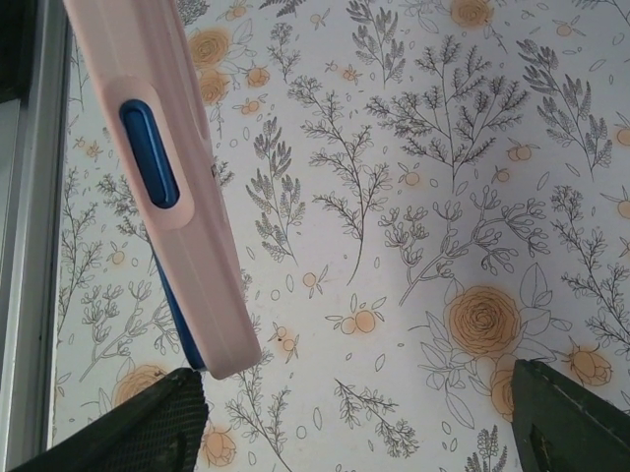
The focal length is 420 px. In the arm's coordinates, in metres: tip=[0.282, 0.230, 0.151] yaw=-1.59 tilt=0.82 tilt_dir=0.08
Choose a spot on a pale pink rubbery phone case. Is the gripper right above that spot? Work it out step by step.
Pale pink rubbery phone case: at (128, 29)
Going straight down, the gripper lands at: (393, 398)
Gap right in the picture ~ -0.031 m
Gap up in the picture ~ 0.053 m
Picture right, in the arm's axes = (cos(yaw), sin(yaw)) = (cos(-1.59), sin(-1.59)) = (-0.019, -1.000)
Picture up, in the arm's axes = (-sin(yaw), cos(yaw)) = (1.000, -0.019)
Move = gap right * picture right + gap up * picture up = -0.031 * (-0.019, -1.000) + 0.053 * (1.000, -0.019) = (0.054, 0.030) m
Target = tip + move = (0.282, 0.230) + (0.054, 0.030) = (0.336, 0.260) m
Distance to move = sqrt(0.054**2 + 0.030**2) = 0.062 m
Lined up (within 0.02 m)? 0.062 >= 0.02, so no
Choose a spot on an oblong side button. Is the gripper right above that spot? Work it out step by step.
Oblong side button: at (134, 112)
Going straight down, the gripper lands at: (393, 398)
Gap right in the picture ~ -0.034 m
Gap up in the picture ~ 0.043 m
Picture right, in the arm's axes = (cos(yaw), sin(yaw)) = (cos(-1.59), sin(-1.59)) = (-0.019, -1.000)
Picture up, in the arm's axes = (-sin(yaw), cos(yaw)) = (1.000, -0.019)
Move = gap right * picture right + gap up * picture up = -0.034 * (-0.019, -1.000) + 0.043 * (1.000, -0.019) = (0.044, 0.033) m
Target = tip + move = (0.282, 0.230) + (0.044, 0.033) = (0.326, 0.263) m
Distance to move = sqrt(0.044**2 + 0.033**2) = 0.055 m
Lined up (within 0.02 m)? 0.055 >= 0.02, so no
